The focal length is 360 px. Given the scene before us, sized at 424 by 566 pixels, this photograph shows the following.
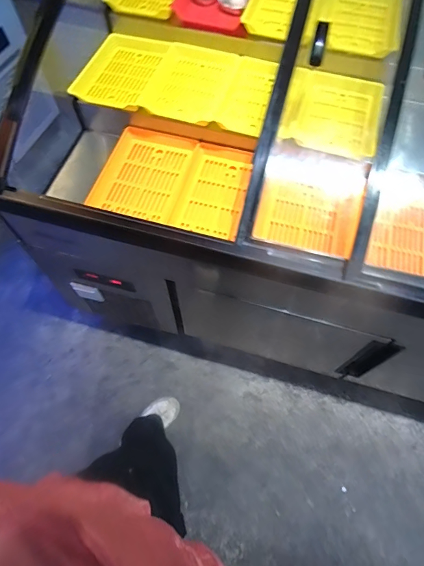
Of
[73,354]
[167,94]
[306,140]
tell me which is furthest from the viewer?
[73,354]

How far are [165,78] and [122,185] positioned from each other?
1.064ft

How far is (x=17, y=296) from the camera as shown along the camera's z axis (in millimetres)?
1414

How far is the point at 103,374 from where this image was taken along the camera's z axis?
1.31 metres

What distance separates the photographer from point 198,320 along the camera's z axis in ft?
4.04

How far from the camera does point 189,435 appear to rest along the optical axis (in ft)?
3.93

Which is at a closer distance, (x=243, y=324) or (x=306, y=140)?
(x=306, y=140)

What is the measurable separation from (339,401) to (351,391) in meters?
0.06

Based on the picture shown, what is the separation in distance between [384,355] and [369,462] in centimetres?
43.7

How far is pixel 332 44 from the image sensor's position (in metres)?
0.90

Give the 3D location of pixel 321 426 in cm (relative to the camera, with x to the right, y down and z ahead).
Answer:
(36.5, 48.1, 120.6)

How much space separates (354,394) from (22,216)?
112.6 cm

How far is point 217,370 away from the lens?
4.253 feet

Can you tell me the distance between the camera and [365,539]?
105.9 cm

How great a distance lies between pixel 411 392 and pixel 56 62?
4.969 feet

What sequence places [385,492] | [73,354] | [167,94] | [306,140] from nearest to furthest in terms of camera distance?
[306,140], [167,94], [385,492], [73,354]

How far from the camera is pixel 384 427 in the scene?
1.19 metres

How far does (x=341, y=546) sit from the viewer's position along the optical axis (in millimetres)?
1047

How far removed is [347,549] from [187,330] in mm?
807

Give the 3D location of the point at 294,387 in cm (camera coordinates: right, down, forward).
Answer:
(29.0, 36.9, 127.0)

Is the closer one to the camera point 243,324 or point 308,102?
point 308,102

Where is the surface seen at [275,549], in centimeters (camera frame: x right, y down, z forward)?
(18.5, 77.5, 104.8)
